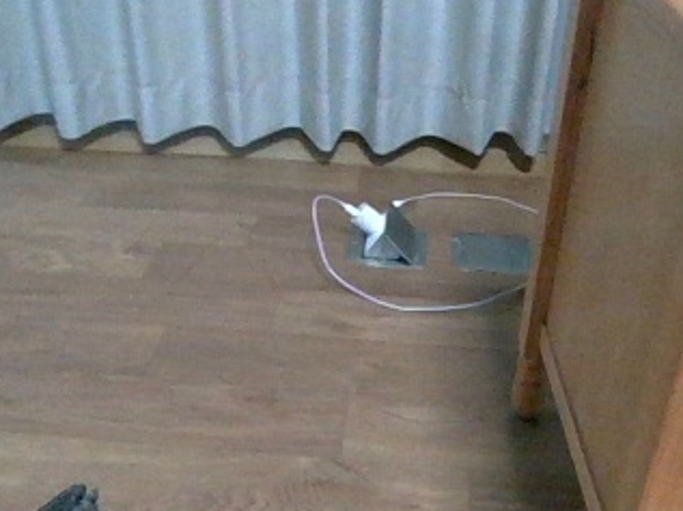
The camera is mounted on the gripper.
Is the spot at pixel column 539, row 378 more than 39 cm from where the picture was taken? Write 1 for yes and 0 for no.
1

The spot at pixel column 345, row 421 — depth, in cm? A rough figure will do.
The camera is 95 cm from the spot at pixel column 345, row 421.

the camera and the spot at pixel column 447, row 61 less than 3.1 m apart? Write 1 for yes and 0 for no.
1

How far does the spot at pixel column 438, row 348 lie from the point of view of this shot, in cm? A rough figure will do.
The spot at pixel column 438, row 348 sits about 108 cm away.

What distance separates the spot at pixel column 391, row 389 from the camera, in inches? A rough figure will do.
Approximately 40 in.

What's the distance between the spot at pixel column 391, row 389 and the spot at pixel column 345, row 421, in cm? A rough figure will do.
I'd say 8 cm.

